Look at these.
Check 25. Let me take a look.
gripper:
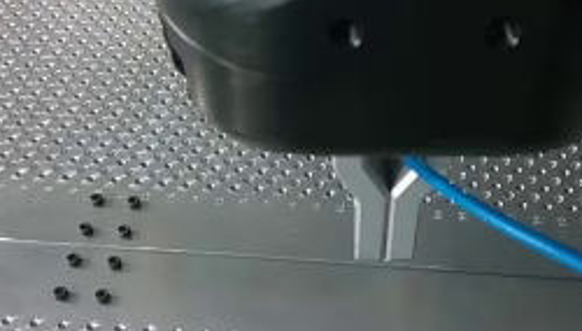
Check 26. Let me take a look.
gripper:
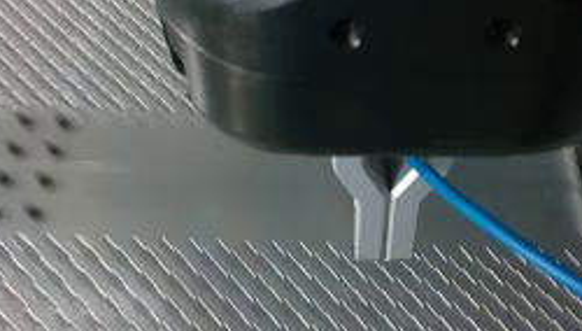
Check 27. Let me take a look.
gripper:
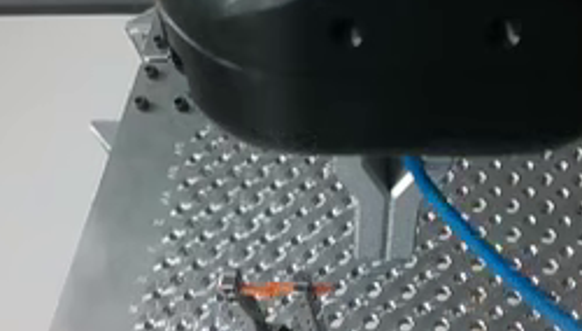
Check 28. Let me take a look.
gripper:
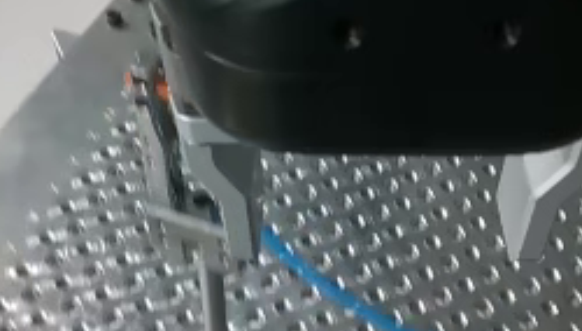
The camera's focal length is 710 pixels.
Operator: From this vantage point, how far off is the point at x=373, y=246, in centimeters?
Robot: 35.3 cm
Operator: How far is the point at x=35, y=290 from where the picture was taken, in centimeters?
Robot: 33.0 cm
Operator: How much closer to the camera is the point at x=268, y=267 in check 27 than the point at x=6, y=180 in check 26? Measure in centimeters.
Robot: 12.3 cm
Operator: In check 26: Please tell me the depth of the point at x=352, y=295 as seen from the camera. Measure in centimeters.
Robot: 49.3 cm
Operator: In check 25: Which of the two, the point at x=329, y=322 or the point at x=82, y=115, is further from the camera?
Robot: The point at x=82, y=115
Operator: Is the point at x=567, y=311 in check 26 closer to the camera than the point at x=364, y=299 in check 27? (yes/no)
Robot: No
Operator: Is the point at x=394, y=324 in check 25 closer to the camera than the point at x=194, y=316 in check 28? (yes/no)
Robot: No
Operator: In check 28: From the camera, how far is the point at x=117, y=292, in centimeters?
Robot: 33.0 cm
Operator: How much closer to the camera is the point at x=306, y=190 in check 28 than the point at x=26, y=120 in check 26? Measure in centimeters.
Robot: 21.4 cm
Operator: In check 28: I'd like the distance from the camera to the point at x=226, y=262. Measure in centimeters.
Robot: 20.5 cm
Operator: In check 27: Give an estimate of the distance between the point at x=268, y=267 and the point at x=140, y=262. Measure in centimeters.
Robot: 8.2 cm
